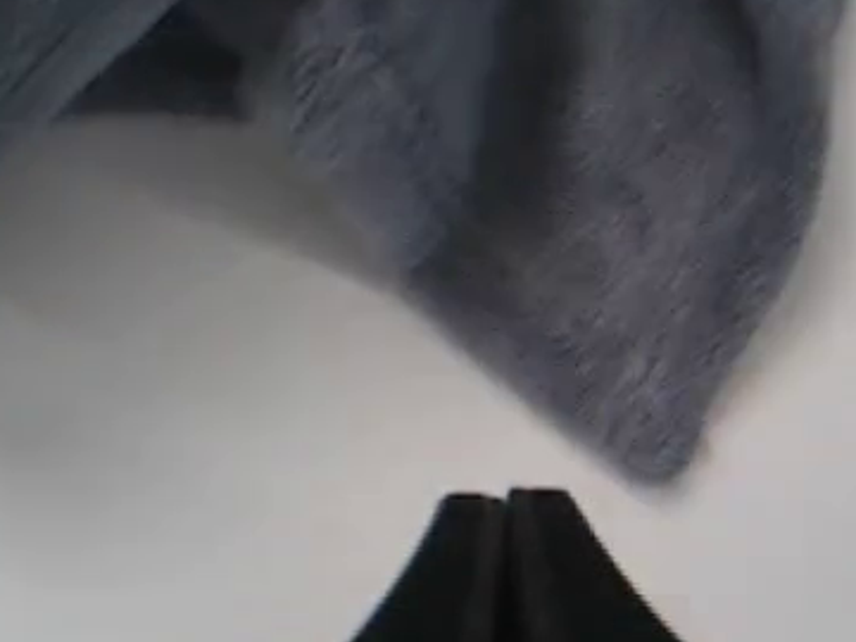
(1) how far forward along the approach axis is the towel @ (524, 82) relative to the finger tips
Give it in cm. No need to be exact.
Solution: 14 cm.
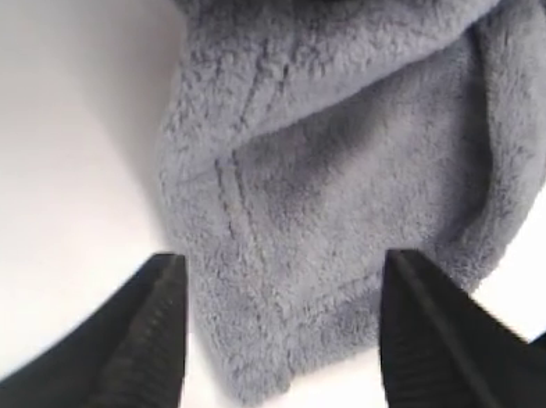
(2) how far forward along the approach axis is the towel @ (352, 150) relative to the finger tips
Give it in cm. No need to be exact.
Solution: 8 cm.
